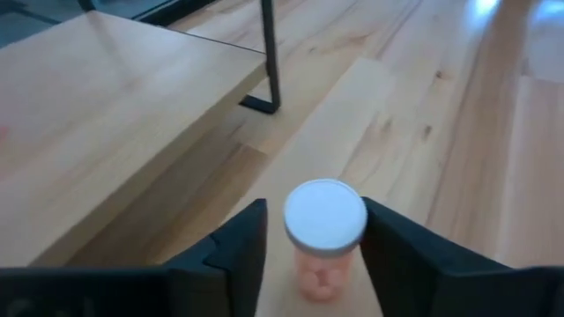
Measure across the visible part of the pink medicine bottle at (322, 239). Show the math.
Physical size ≈ 2.0 cm
Edge pixels: (291, 239), (359, 239)
Size in the image = 359 - 291 = 68 px
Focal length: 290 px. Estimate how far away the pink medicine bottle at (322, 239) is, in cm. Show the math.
Depth = focal length × physical size / size in the image = 290 × 2.0 / 68 = 8.5 cm
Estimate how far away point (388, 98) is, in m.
0.227
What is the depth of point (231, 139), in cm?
20.4
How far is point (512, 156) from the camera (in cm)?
18.1
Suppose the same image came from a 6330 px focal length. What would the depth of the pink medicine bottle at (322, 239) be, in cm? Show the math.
Depth = focal length × physical size / size in the image = 6330 × 2.0 / 68 = 186.2 cm
